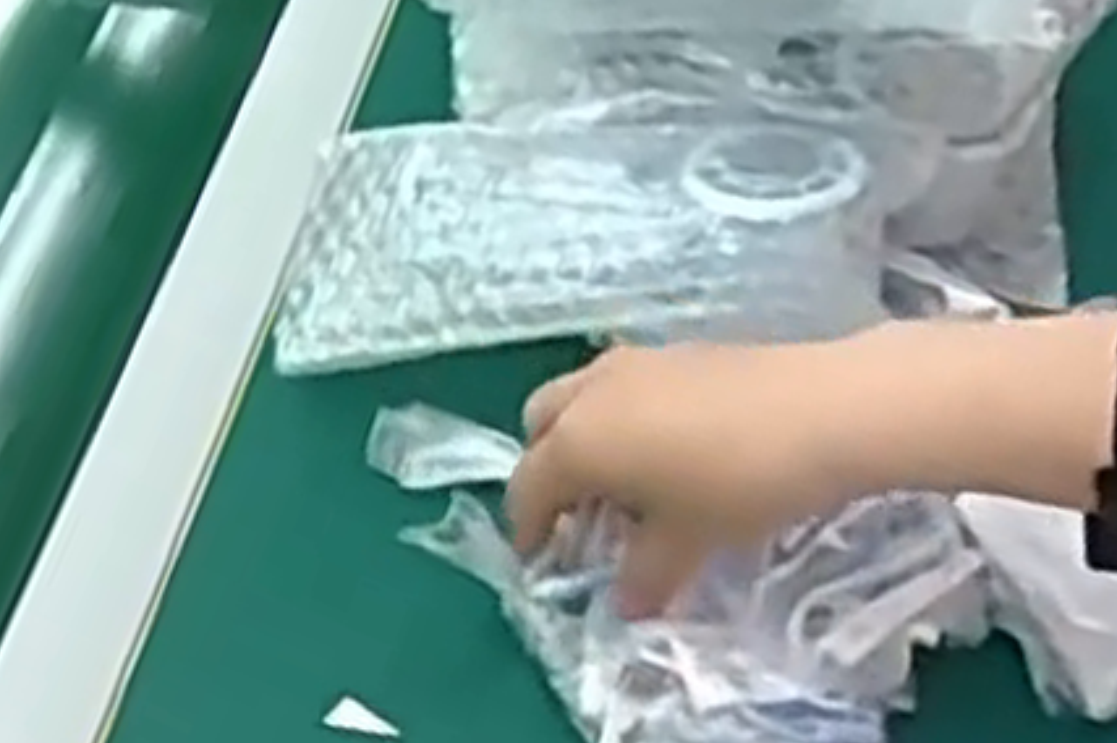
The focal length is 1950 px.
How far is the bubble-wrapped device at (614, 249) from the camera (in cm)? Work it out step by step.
Endpoints: (289, 257), (879, 211)
True span ≈ 19.1 cm
Apparent span = √((879 − 289)² + (257 − 211)²) = 592 px
Distance = focal length × true span / apparent span = 1950 × 19.1 / 592 = 62.9 cm
